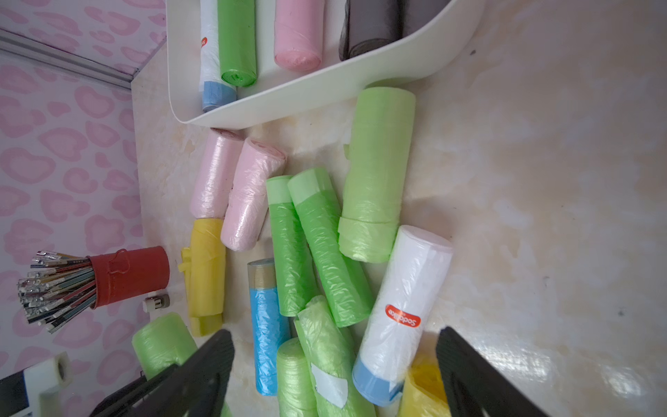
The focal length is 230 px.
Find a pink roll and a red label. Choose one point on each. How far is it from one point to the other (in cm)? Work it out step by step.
Pink roll: pixel (299, 15), depth ≈ 22.8 cm
Red label: pixel (399, 316), depth ≈ 18.9 cm
Gap across the image ≈ 27.1 cm
Depth gap = 22.8 − 18.9 = 3.9 cm
Distance = √(gap across the image² + depth gap²) = √(27.1² + 3.9²) = 27.4 cm
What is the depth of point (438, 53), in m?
0.164
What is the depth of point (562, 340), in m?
0.166
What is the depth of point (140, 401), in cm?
26.0
